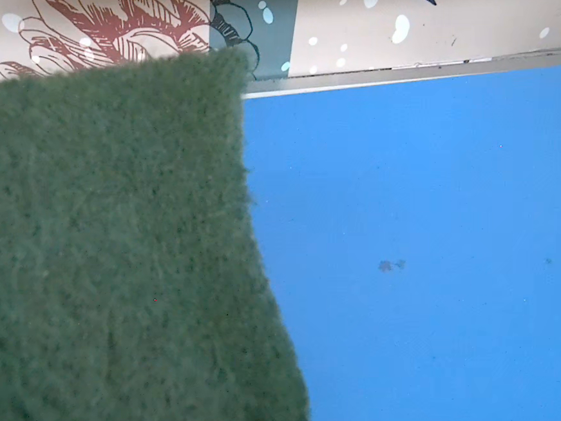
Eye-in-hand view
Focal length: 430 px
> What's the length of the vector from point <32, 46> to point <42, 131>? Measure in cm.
Approximately 38.8 cm
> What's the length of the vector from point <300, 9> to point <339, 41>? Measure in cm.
Approximately 6.0 cm
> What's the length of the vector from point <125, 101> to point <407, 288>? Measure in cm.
Approximately 12.8 cm
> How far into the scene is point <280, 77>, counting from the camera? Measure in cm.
Approximately 49.6 cm
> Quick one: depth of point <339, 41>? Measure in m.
Approximately 0.487 m
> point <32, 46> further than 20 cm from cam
Yep
